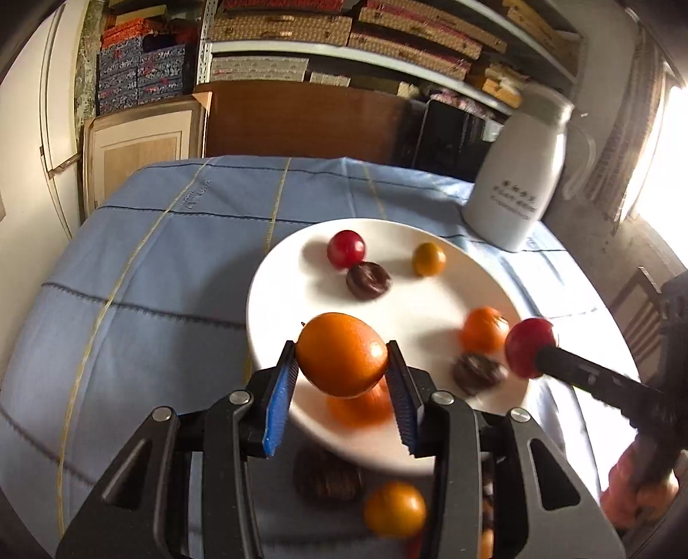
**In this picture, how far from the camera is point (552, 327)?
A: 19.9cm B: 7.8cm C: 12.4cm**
C

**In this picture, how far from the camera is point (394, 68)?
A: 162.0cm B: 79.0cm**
B

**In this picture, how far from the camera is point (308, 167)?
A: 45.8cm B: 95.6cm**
A

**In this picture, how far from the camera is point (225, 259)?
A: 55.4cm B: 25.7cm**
B

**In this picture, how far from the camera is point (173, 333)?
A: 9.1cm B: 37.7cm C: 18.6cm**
C

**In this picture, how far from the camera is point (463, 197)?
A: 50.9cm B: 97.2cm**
A

